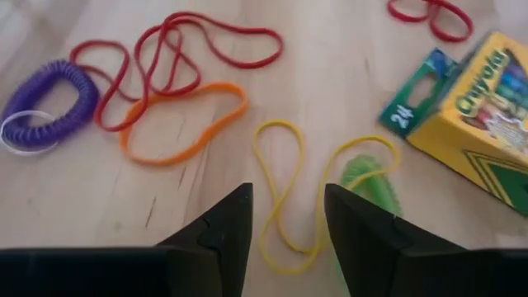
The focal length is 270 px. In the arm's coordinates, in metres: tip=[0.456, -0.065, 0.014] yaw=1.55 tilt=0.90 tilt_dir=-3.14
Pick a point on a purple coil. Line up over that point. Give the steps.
Purple coil: pixel (30, 136)
Going straight down, the gripper lands at: (289, 211)
Error right in the picture: about -0.136 m
Error up in the picture: about 0.039 m
Picture right, in the arm's axes = (cos(yaw), sin(yaw)) = (cos(1.55), sin(1.55)) = (0.021, 1.000)
Picture up, in the arm's axes = (-sin(yaw), cos(yaw)) = (-1.000, 0.021)
Move = error right * picture right + error up * picture up = -0.136 * (0.021, 1.000) + 0.039 * (-1.000, 0.021) = (-0.042, -0.135) m
Goal = tip + move = (0.456, -0.065) + (-0.042, -0.135) = (0.414, -0.200) m
Length of the move = sqrt((-0.042)^2 + (-0.135)^2) = 0.141 m
Lined up to begin with (within 0.02 m)? 0.141 >= 0.02, so no
